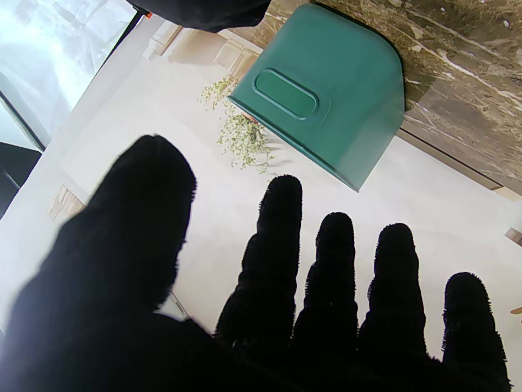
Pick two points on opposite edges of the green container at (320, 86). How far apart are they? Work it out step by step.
Real size ≈ 14.4 cm
Edges: (292, 145), (373, 32)
Size in the image = √((373 − 292)² + (145 − 32)²) = 139 px
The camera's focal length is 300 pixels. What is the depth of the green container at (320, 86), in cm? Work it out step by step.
Depth = focal length × real size / size in the image = 300 × 14.4 / 139 = 31.1 cm
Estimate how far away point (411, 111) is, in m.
0.450
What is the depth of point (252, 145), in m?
0.775
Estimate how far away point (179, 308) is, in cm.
77.6
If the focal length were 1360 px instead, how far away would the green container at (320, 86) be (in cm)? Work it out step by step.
Depth = focal length × real size / size in the image = 1360 × 14.4 / 139 = 140.9 cm
